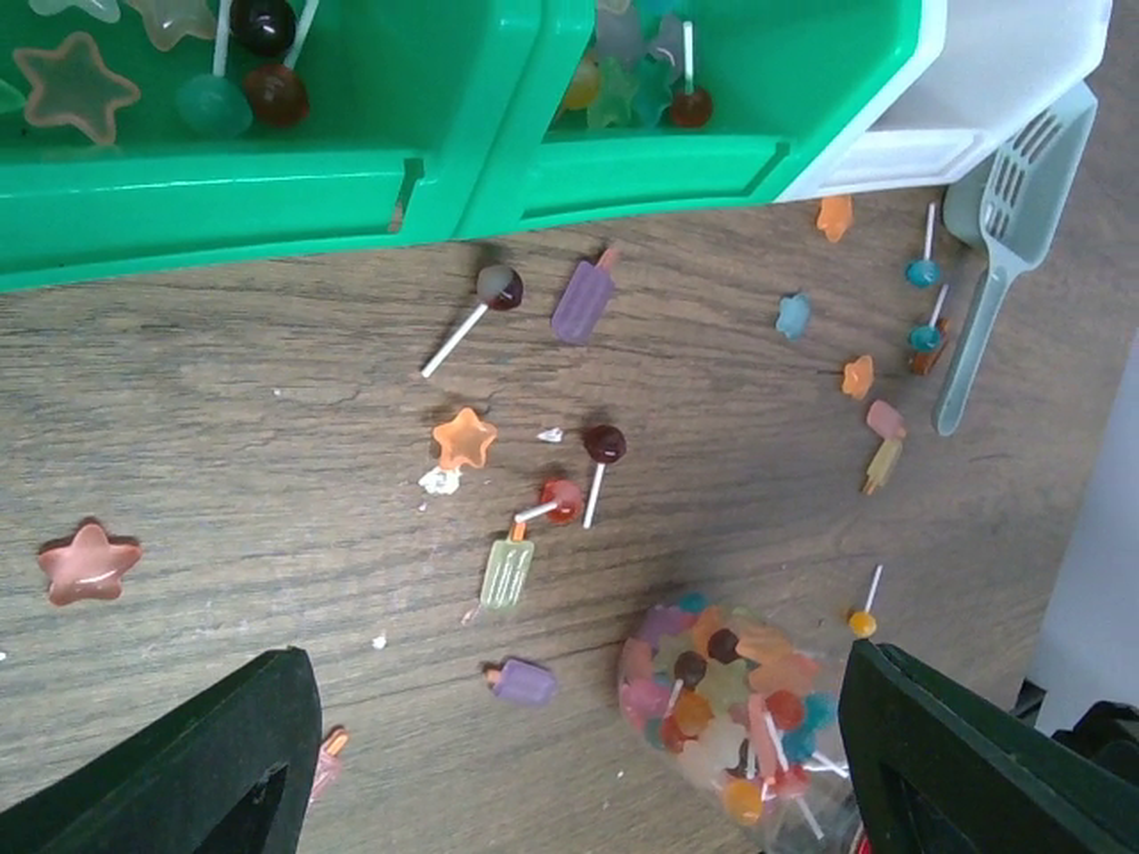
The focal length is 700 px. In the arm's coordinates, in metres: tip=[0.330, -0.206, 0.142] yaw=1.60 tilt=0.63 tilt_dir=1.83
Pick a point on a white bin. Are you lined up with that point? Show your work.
White bin: pixel (1015, 54)
Spot straight below the gripper: (308, 444)
Offset right in the picture ≈ 0.262 m
Offset up in the picture ≈ 0.120 m
Picture right, in the arm's axes = (cos(yaw), sin(yaw)) = (cos(1.60), sin(1.60)) = (-0.029, 1.000)
Picture up, in the arm's axes = (-sin(yaw), cos(yaw)) = (-1.000, -0.029)
Move = offset right × picture right + offset up × picture up = 0.262 × (-0.029, 1.000) + 0.120 × (-1.000, -0.029) = (-0.128, 0.259) m
Target = tip + move = (0.330, -0.206) + (-0.128, 0.259) = (0.202, 0.053) m
Distance to move = √((-0.128)² + 0.259²) = 0.289 m
Lined up (within 0.02 m)? 0.289 ≥ 0.02, so no
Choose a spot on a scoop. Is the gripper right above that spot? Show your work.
Scoop: pixel (1006, 205)
Spot straight below the gripper: (308, 444)
Offset right in the picture ≈ 0.392 m
Offset up in the picture ≈ 0.068 m
Picture right, in the arm's axes = (cos(yaw), sin(yaw)) = (cos(1.60), sin(1.60)) = (-0.029, 1.000)
Picture up, in the arm's axes = (-sin(yaw), cos(yaw)) = (-1.000, -0.029)
Move = offset right × picture right + offset up × picture up = 0.392 × (-0.029, 1.000) + 0.068 × (-1.000, -0.029) = (-0.079, 0.390) m
Target = tip + move = (0.330, -0.206) + (-0.079, 0.390) = (0.251, 0.184) m
Distance to move = √((-0.079)² + 0.390²) = 0.398 m
Lined up (within 0.02 m)? 0.398 ≥ 0.02, so no
